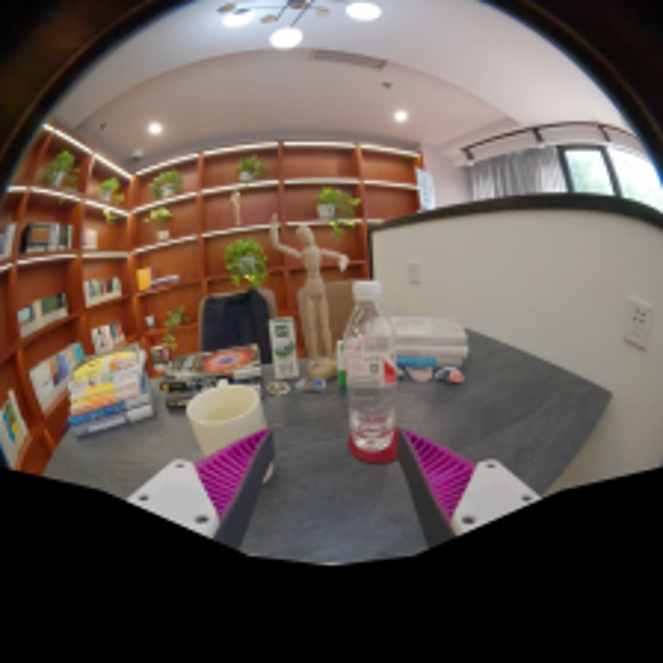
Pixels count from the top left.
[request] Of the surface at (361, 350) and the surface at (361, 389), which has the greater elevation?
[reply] surface at (361, 350)
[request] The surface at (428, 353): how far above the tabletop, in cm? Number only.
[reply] 3.7
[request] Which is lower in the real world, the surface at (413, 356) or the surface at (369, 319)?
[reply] surface at (413, 356)
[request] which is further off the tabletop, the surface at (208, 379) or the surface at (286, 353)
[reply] surface at (286, 353)
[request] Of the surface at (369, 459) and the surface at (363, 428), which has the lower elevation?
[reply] surface at (369, 459)
